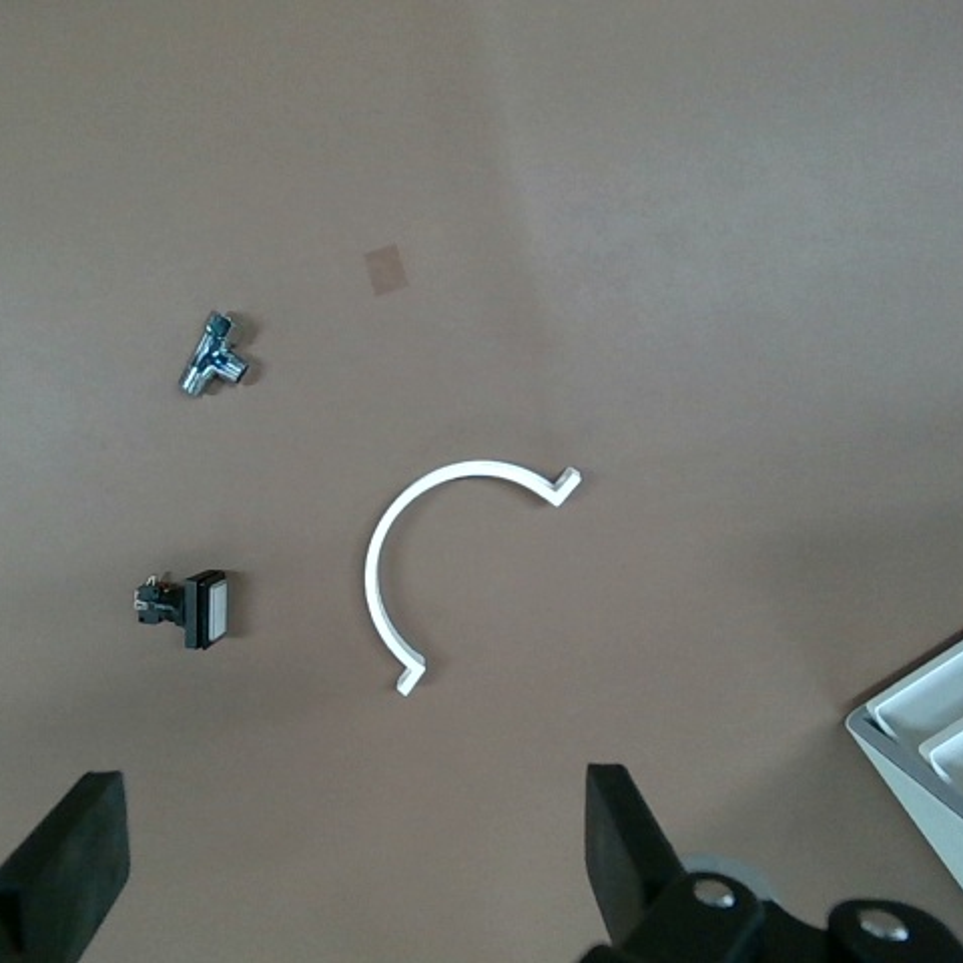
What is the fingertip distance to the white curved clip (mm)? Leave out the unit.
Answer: 385
